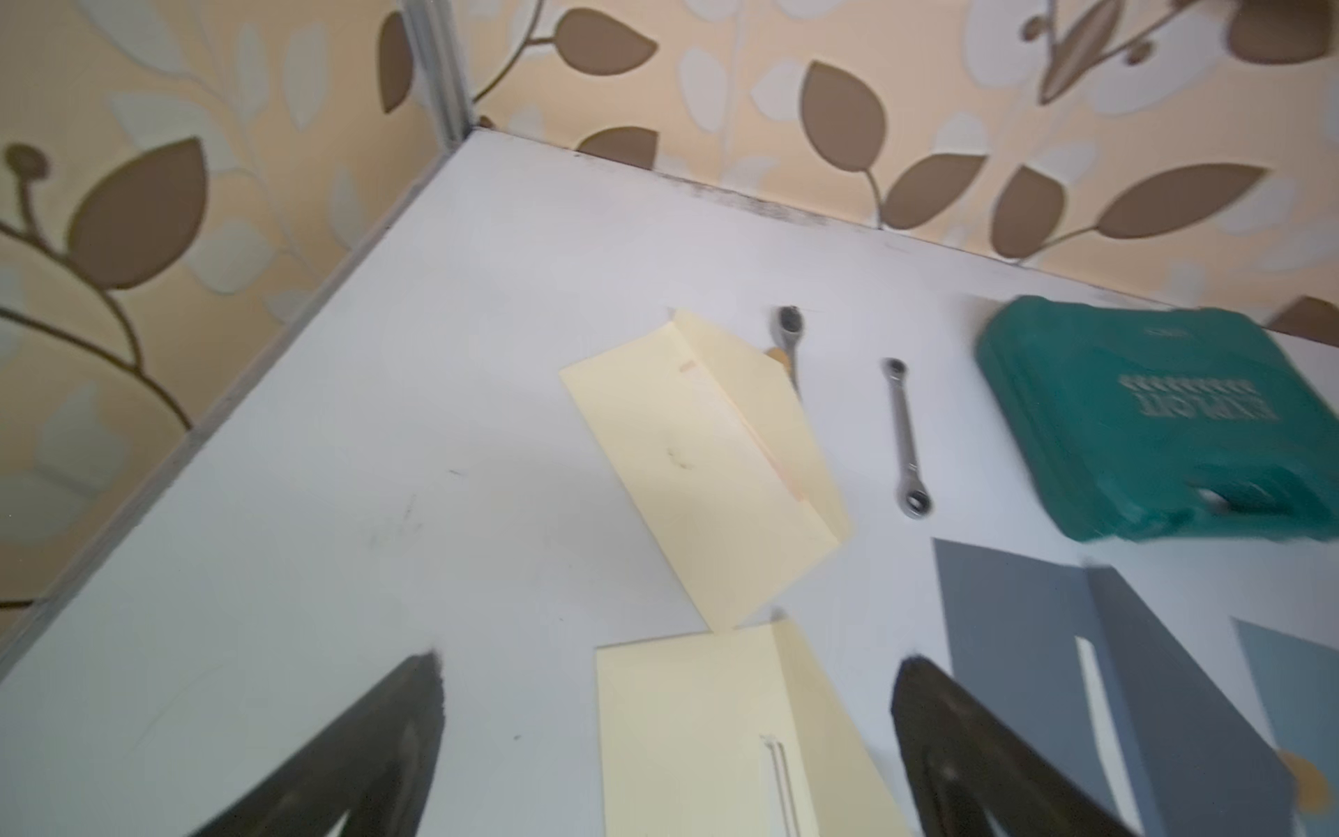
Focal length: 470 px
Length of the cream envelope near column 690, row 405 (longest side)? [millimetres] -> Probably 217 mm.
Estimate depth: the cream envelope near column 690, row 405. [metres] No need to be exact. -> 0.37 m or so.
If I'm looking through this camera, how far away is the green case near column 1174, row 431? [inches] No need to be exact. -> Somewhere near 13 in.
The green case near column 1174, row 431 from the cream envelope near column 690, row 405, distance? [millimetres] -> Best guess: 355 mm.
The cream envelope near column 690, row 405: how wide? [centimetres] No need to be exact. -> It measures about 13 cm.
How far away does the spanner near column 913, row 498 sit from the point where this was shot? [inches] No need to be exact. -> I'd estimate 14 in.
